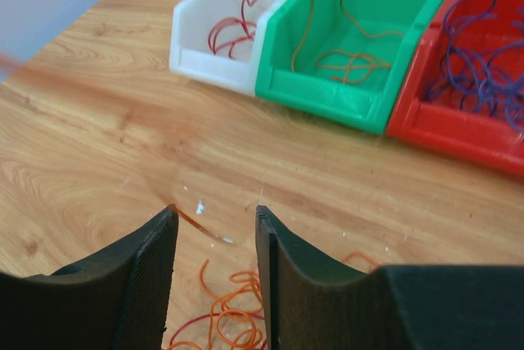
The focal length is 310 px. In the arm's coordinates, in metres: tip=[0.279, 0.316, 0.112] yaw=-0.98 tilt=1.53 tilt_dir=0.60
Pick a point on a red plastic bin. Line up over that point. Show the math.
Red plastic bin: at (467, 135)
Where the gripper would land: (258, 282)
Error right in the image ≈ 0.154 m
Error up in the image ≈ 0.070 m
Image right, in the arm's axes = (cos(yaw), sin(yaw)) = (cos(-0.98), sin(-0.98)) = (0.557, -0.830)
Image up, in the arm's axes = (-sin(yaw), cos(yaw)) = (0.830, 0.557)
Move = error right * image right + error up * image up = 0.154 * (0.557, -0.830) + 0.070 * (0.830, 0.557) = (0.144, -0.089) m
Goal = tip + move = (0.279, 0.316) + (0.144, -0.089) = (0.423, 0.227) m
Length of the move = sqrt(0.144^2 + (-0.089)^2) = 0.169 m
Lined up to begin with (within 0.02 m)? 0.169 >= 0.02, so no
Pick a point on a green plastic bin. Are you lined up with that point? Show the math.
Green plastic bin: at (356, 105)
Where the gripper would land: (258, 282)
Error right in the image ≈ 0.093 m
Error up in the image ≈ 0.115 m
Image right, in the arm's axes = (cos(yaw), sin(yaw)) = (cos(-0.98), sin(-0.98)) = (0.557, -0.830)
Image up, in the arm's axes = (-sin(yaw), cos(yaw)) = (0.830, 0.557)
Move = error right * image right + error up * image up = 0.093 * (0.557, -0.830) + 0.115 * (0.830, 0.557) = (0.147, -0.013) m
Goal = tip + move = (0.279, 0.316) + (0.147, -0.013) = (0.426, 0.303) m
Length of the move = sqrt(0.147^2 + (-0.013)^2) = 0.148 m
Lined up (within 0.02 m)? 0.148 >= 0.02, so no
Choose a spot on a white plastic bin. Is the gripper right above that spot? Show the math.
White plastic bin: at (195, 63)
Where the gripper would land: (258, 282)
Error right in the image ≈ -0.048 m
Error up in the image ≈ 0.223 m
Image right, in the arm's axes = (cos(yaw), sin(yaw)) = (cos(-0.98), sin(-0.98)) = (0.557, -0.830)
Image up, in the arm's axes = (-sin(yaw), cos(yaw)) = (0.830, 0.557)
Move = error right * image right + error up * image up = -0.048 * (0.557, -0.830) + 0.223 * (0.830, 0.557) = (0.158, 0.164) m
Goal = tip + move = (0.279, 0.316) + (0.158, 0.164) = (0.437, 0.480) m
Length of the move = sqrt(0.158^2 + 0.164^2) = 0.228 m
Lined up (within 0.02 m)? 0.228 >= 0.02, so no
